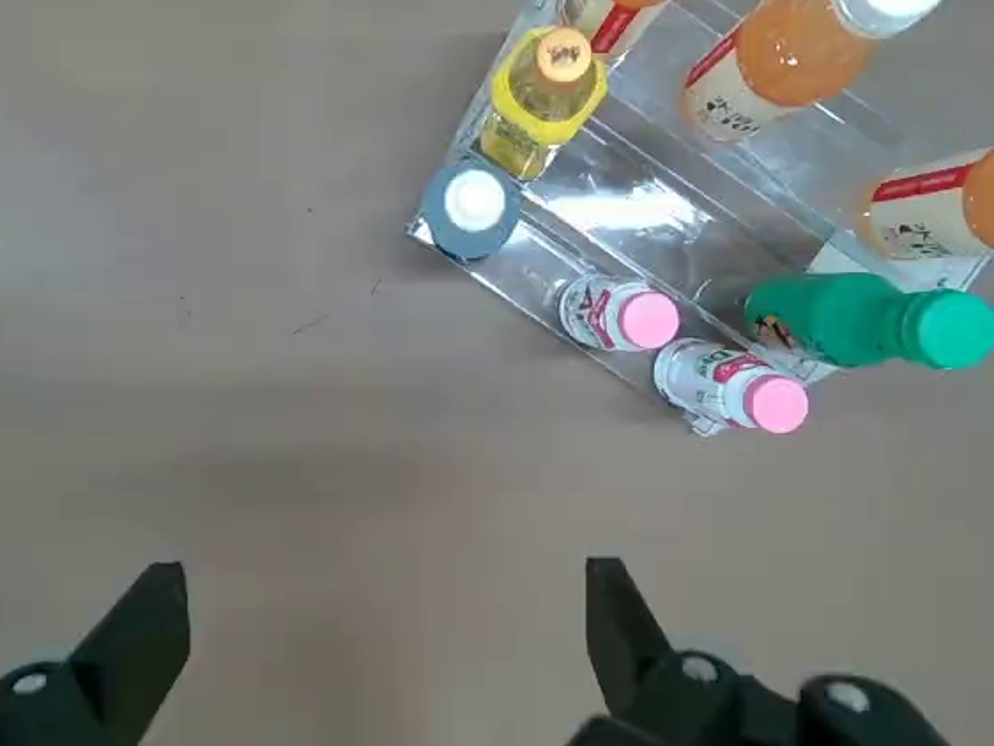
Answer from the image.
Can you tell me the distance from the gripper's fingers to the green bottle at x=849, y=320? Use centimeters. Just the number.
39.8
